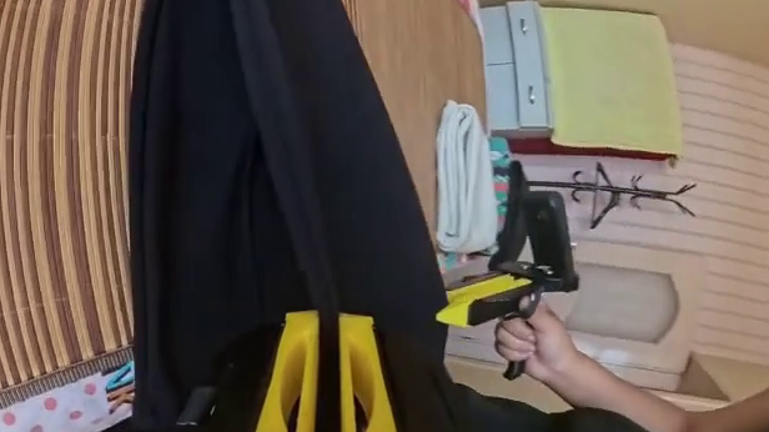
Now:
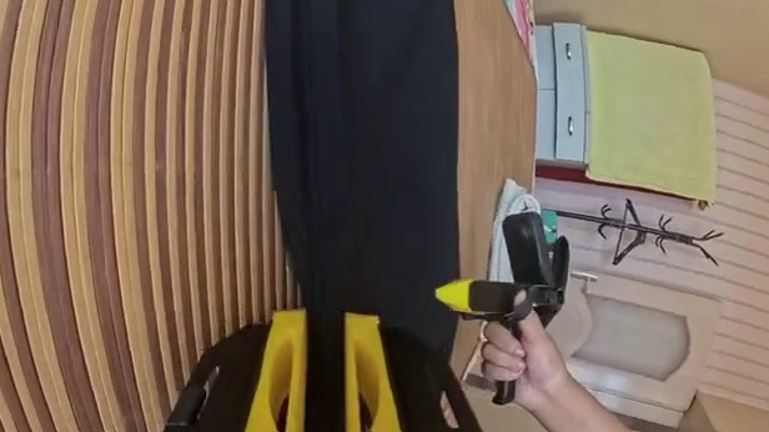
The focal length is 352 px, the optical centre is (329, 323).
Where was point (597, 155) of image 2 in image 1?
[561, 121]
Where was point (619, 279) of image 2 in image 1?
[599, 243]
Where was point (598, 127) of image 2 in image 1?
[560, 95]
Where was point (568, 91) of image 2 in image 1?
[526, 63]
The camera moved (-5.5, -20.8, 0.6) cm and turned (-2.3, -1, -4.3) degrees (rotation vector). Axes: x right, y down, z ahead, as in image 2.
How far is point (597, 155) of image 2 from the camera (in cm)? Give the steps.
Same point in image 1: (561, 121)
Lens distortion: too large to triangulate
Depth by eye ≈ 171.0 cm
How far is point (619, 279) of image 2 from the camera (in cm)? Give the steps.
Same point in image 1: (599, 243)
Lens distortion: too large to triangulate
Depth by eye ≈ 214.3 cm
